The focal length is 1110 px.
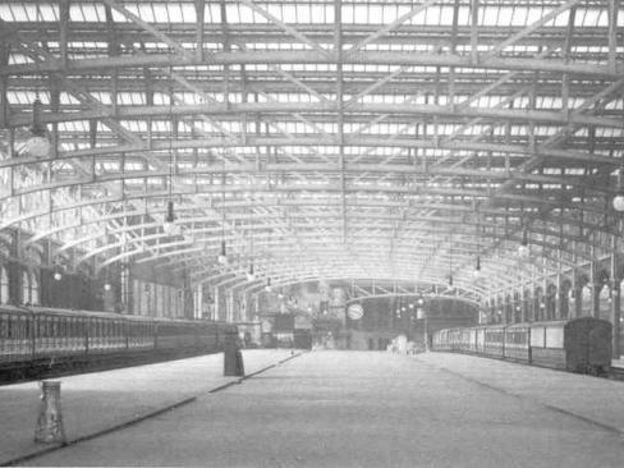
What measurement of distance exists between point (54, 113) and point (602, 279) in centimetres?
3966

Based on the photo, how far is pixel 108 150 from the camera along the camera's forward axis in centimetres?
3598

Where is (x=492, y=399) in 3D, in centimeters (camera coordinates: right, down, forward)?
(431, 395, 2625)

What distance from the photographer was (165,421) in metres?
19.7

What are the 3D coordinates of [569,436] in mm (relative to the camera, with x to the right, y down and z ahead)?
(3942, 3101, 16819)

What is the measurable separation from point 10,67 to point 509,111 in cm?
1315

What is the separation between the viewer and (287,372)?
44.2 metres

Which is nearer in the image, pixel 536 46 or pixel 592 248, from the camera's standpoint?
pixel 536 46

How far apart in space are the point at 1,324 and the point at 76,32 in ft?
32.6

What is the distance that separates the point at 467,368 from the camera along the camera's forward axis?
49.3 m

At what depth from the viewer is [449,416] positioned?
21.0 meters

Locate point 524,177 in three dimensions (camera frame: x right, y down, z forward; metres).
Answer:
(7.84, -2.10, 40.55)

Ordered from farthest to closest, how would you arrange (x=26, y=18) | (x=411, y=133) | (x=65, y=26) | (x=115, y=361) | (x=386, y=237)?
(x=386, y=237) → (x=115, y=361) → (x=411, y=133) → (x=26, y=18) → (x=65, y=26)

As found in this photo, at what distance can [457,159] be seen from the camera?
4869 centimetres

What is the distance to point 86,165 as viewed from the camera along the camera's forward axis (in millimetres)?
44062

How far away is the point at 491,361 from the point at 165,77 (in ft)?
117

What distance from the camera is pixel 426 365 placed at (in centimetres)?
5699

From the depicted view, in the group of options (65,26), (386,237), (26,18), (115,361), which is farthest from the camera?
(386,237)

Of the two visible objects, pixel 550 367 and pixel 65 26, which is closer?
pixel 65 26

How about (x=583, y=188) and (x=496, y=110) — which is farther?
(x=583, y=188)

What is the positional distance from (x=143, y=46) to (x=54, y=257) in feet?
99.9

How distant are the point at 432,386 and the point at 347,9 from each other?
11.5 m

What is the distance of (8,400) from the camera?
23.7 m
